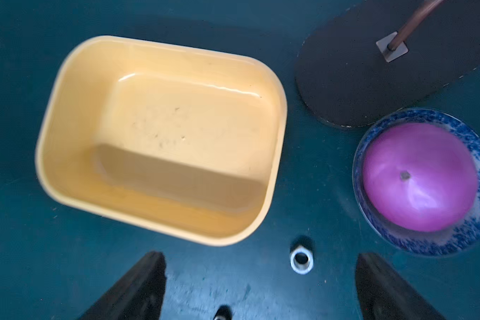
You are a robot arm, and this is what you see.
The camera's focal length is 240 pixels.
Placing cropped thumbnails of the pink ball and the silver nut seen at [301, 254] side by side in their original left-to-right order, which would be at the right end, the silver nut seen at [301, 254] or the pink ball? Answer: The pink ball.
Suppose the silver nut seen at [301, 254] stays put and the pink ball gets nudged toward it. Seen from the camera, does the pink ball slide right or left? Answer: Left.
